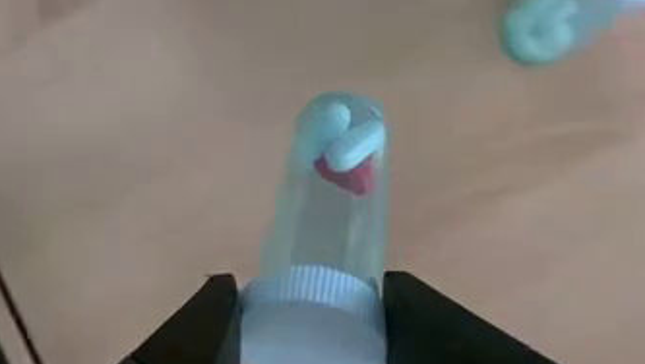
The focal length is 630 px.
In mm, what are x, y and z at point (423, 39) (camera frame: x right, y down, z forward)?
(31, -45, 203)

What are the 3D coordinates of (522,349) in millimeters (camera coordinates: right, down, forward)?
(24, 20, 78)

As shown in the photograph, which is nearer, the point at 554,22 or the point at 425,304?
the point at 425,304

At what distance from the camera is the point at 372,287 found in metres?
0.104

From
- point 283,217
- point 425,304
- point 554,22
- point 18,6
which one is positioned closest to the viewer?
point 425,304

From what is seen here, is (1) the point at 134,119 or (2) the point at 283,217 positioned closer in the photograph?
(2) the point at 283,217

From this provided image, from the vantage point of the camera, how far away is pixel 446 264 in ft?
0.650

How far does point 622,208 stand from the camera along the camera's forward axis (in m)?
0.202

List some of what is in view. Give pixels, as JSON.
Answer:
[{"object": "clear-bodied bottle", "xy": [339, 212]}]

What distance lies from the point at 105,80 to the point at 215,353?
0.146 metres

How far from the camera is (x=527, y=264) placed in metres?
0.199

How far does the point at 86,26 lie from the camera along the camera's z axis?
19.9cm

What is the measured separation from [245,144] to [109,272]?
5.9 cm

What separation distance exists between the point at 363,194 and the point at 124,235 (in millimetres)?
98

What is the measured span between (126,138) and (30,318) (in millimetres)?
65

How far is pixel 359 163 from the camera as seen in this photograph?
13.4 centimetres

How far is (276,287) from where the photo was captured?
0.331ft

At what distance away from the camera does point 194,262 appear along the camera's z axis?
0.194 m
